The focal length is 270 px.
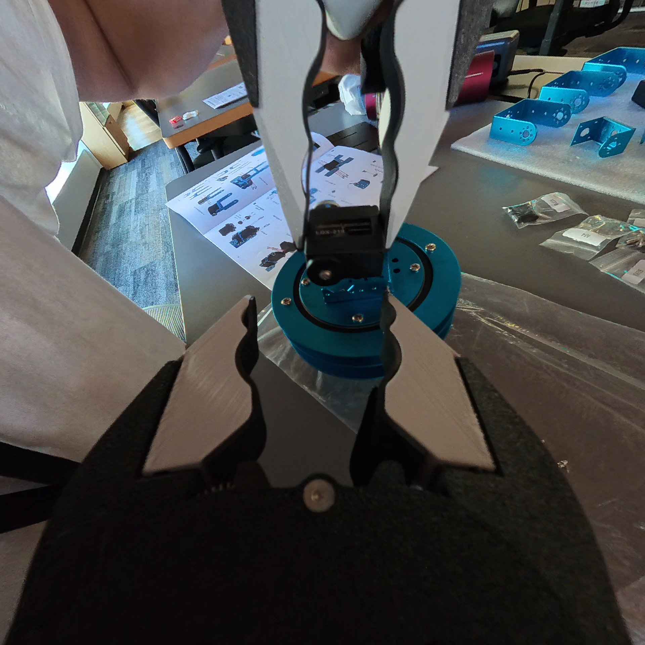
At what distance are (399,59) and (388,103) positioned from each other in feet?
0.112

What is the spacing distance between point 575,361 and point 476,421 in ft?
0.572

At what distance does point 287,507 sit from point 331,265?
109mm

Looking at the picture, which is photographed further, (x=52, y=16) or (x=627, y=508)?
(x=52, y=16)

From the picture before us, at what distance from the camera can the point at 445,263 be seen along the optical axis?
16.6cm

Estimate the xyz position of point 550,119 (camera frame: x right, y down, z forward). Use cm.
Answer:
(29.5, -26.2, 34.9)

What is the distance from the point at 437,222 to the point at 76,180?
4.101 m

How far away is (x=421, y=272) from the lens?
6.53 inches

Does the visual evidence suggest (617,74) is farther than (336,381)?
Yes

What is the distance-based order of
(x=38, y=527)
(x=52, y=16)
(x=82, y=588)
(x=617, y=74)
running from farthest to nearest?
(x=617, y=74), (x=52, y=16), (x=38, y=527), (x=82, y=588)

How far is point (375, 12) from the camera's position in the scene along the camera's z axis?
11.9 cm

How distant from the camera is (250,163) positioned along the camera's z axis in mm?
524

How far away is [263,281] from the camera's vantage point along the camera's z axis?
31.9cm

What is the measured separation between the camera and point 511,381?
0.611 feet

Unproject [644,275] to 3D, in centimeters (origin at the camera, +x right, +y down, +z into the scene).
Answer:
(24.5, -3.5, 20.6)

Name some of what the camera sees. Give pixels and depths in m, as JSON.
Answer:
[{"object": "servo", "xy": [343, 237], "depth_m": 0.140}, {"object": "instruction sheet", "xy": [244, 209], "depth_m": 0.433}, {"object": "small blue bracket", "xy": [352, 295], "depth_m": 0.163}]

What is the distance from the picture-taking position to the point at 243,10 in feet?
0.320

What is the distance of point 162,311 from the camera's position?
51.5 centimetres
